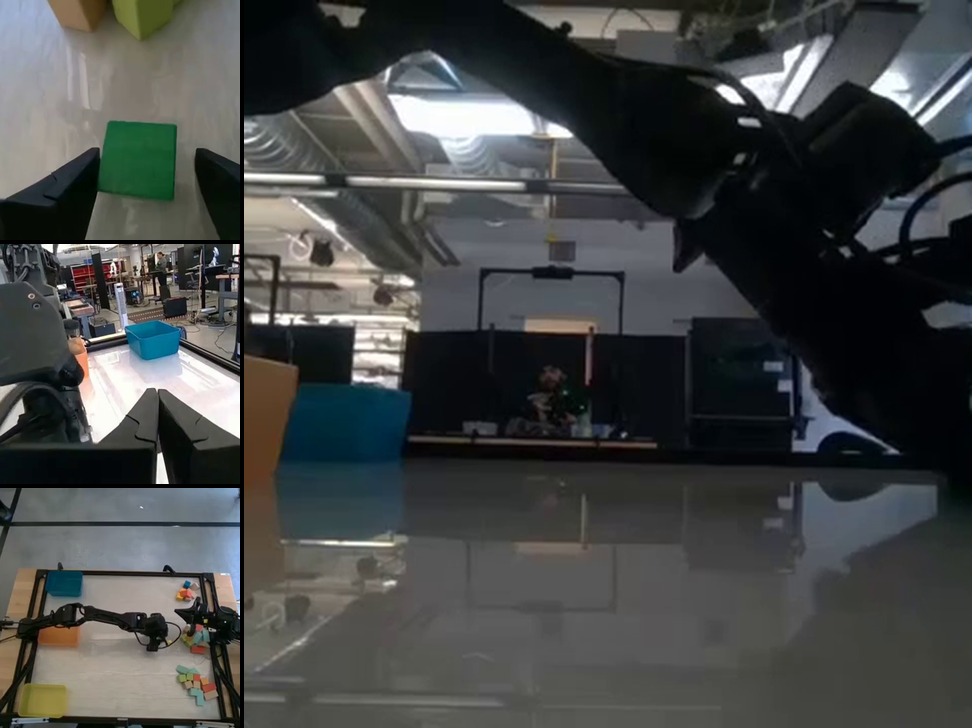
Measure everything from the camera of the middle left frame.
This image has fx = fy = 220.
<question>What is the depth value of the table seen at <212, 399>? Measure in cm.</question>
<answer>Approximately 39.3 centimetres.</answer>
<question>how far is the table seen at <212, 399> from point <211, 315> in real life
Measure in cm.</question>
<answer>My estimate is 408.2 centimetres.</answer>
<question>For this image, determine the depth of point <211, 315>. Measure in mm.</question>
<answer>Maybe 4030 millimetres.</answer>
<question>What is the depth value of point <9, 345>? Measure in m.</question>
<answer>Its depth is about 0.165 metres.</answer>
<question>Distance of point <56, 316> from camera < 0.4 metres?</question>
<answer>yes</answer>
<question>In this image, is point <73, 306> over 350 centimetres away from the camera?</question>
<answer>no</answer>
